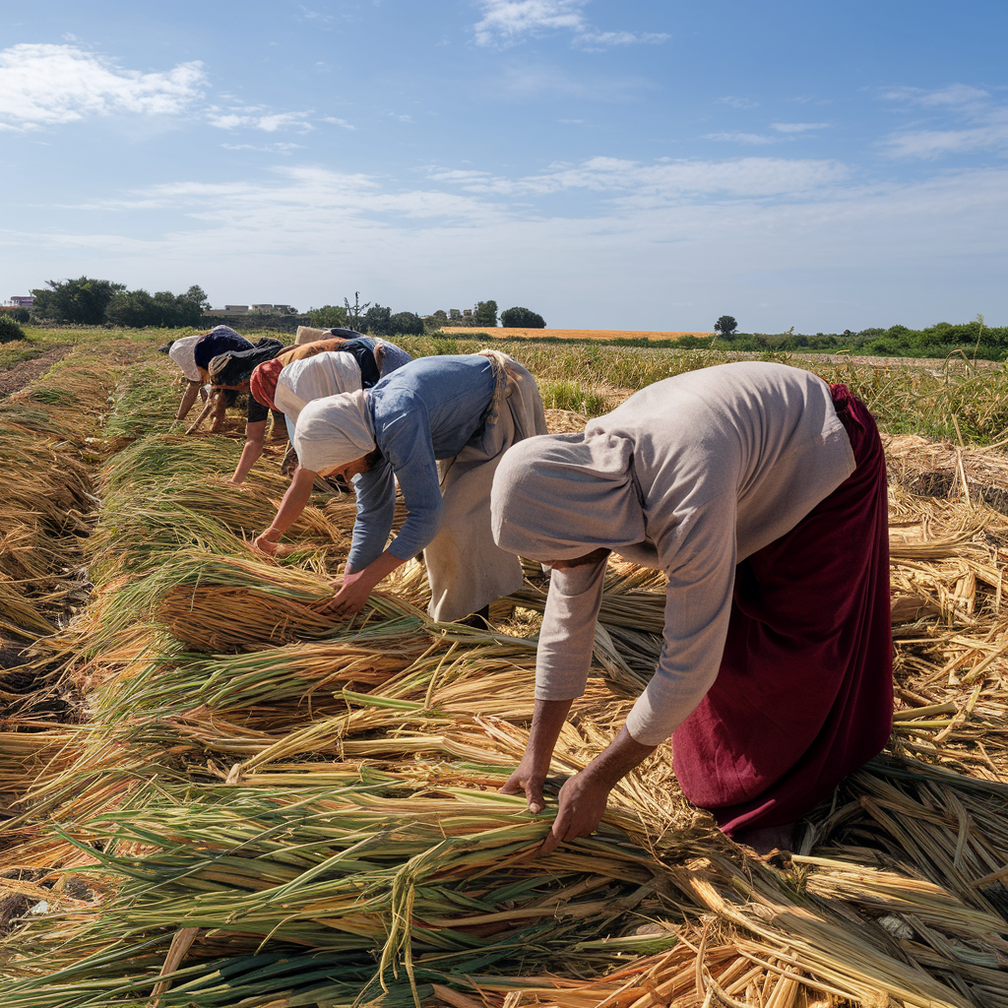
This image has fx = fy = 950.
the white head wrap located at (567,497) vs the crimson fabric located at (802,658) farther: the crimson fabric
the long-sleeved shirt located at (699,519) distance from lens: 1.61 metres
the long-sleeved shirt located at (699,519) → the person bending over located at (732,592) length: 0.29 metres
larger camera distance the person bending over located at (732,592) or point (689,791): point (689,791)
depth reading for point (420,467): 2.71 metres
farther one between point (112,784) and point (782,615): point (112,784)
